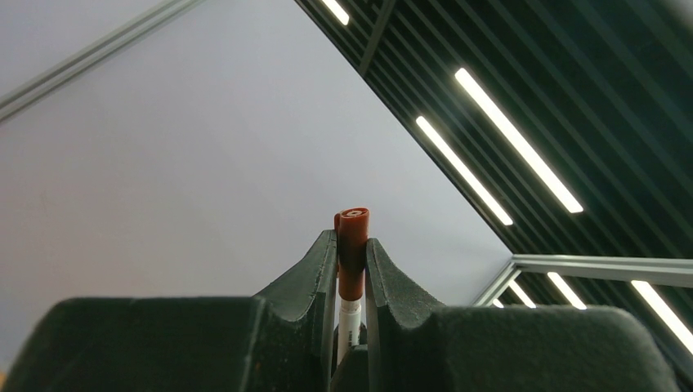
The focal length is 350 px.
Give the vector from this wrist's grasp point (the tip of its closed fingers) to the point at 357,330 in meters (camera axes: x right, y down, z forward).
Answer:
(0.003, 0.041, 0.010)

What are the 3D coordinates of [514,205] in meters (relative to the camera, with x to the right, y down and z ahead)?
(1.187, 0.042, 2.584)

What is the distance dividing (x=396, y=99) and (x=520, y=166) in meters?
1.143

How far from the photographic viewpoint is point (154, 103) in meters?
0.784

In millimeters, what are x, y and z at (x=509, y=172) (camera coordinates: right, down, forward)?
(1071, -185, 2403)

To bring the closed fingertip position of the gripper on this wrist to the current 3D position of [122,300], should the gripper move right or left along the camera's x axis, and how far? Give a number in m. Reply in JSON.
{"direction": "left", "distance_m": 0.022}

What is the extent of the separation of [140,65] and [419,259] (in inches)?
30.69

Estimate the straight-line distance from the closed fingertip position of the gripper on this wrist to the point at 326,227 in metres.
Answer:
0.668

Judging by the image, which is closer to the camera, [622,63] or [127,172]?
[127,172]

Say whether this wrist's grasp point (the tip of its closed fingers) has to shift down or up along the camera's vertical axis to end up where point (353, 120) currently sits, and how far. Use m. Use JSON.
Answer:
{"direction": "up", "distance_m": 0.210}

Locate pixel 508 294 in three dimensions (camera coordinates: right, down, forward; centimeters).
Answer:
(157.8, 95.9, 355.3)

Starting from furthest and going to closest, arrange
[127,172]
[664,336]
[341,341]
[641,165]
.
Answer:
1. [664,336]
2. [641,165]
3. [127,172]
4. [341,341]

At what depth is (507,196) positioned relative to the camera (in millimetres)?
2588

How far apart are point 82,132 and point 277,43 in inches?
18.63

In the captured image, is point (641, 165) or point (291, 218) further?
point (641, 165)

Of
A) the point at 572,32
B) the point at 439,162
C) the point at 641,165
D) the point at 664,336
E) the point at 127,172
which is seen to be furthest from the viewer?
the point at 439,162

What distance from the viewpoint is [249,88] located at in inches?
32.40

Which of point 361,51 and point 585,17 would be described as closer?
point 585,17

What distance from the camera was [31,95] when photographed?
727 mm

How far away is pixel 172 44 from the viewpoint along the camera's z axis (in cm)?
80.5

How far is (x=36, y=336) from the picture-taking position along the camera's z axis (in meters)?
0.033

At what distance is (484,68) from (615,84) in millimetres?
671

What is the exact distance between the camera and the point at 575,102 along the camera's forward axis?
5.461 ft

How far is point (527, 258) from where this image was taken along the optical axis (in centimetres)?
81.7

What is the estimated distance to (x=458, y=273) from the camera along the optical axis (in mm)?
852

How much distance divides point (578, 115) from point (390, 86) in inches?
58.58

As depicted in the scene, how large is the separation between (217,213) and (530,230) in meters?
2.462
